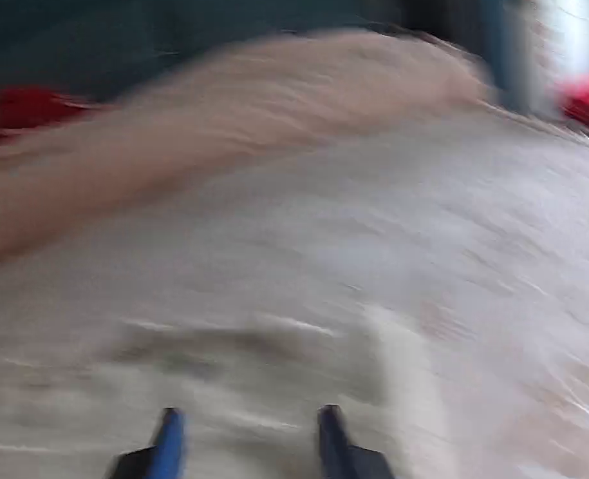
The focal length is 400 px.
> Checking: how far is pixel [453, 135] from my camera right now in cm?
85.2 centimetres
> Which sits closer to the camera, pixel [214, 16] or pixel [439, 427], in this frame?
Pixel [439, 427]
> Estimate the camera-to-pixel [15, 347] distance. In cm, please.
35.9 centimetres
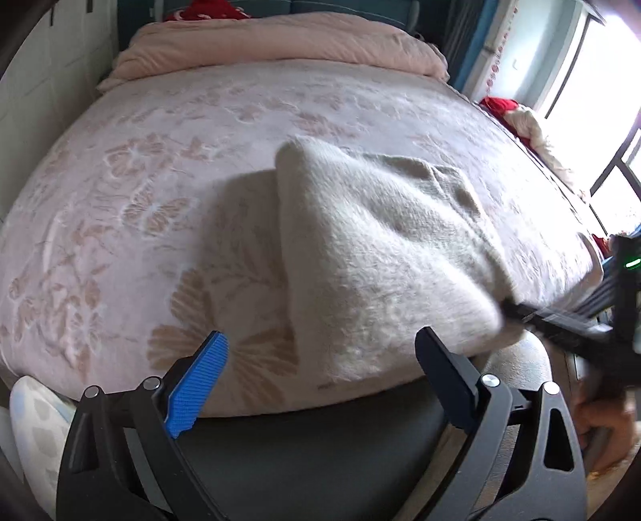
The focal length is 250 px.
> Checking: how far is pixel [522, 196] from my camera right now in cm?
46.9 centimetres
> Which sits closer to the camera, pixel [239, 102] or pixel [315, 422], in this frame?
Pixel [315, 422]
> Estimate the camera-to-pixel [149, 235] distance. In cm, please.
22.1 centimetres
